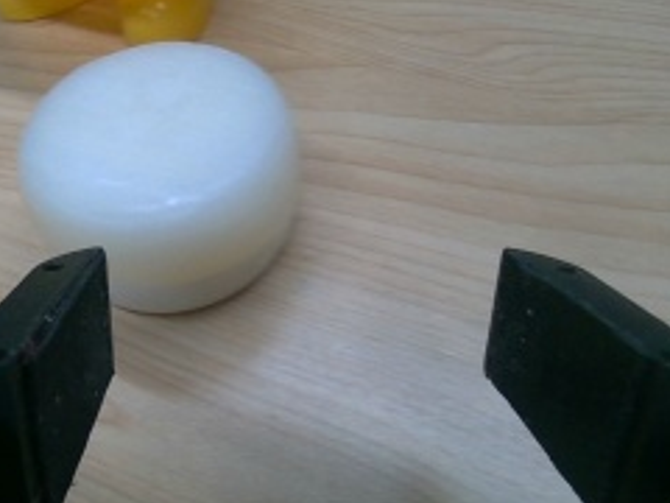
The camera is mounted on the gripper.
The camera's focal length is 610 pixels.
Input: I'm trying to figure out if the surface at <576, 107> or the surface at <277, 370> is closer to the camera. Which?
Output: the surface at <277, 370>
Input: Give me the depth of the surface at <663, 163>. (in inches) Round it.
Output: 7 in
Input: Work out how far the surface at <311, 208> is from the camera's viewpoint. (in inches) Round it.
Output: 7 in
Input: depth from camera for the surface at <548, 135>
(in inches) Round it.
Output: 7 in
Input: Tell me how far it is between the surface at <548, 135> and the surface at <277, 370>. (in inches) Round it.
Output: 4 in
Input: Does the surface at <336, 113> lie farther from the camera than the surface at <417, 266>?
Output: yes
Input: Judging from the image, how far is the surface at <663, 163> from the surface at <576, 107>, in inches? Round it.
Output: 1 in
